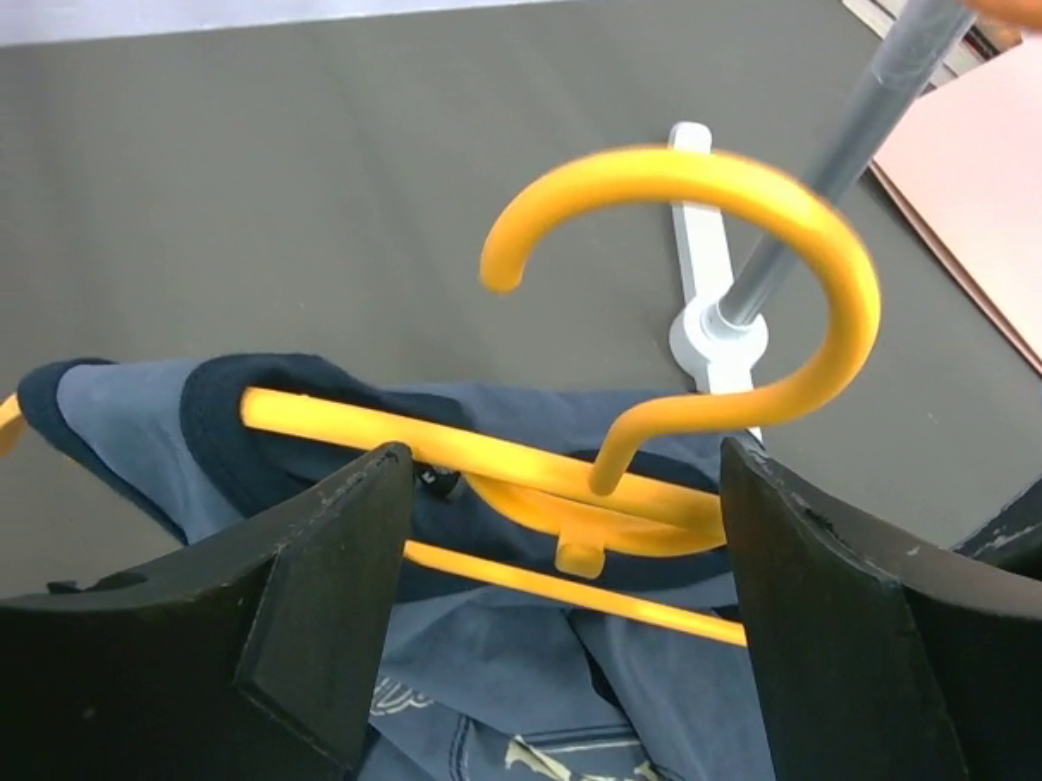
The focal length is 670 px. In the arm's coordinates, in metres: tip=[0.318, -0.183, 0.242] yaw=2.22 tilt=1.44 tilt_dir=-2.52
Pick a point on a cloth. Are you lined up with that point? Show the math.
Cloth: pixel (506, 685)
Where the gripper would land, going straight down: (558, 465)
Gap right in the image ≈ 0.008 m (measured in the arm's xy plane; from this camera angle, the point appears left of the landing spot)
Gap up in the image ≈ -0.027 m
Image right, in the arm's axes = (cos(yaw), sin(yaw)) = (cos(2.22), sin(2.22)) = (-0.605, 0.797)
Image up, in the arm's axes = (-sin(yaw), cos(yaw)) = (-0.797, -0.605)
Move = gap right × image right + gap up × image up = 0.008 × (-0.605, 0.797) + (-0.027) × (-0.797, -0.605) = (0.017, 0.023) m
Target = tip + move = (0.318, -0.183) + (0.017, 0.023) = (0.335, -0.160) m
Length of the move = √(0.017² + 0.023²) = 0.029 m
Lined up (within 0.02 m)? 0.029 ≥ 0.02, so no
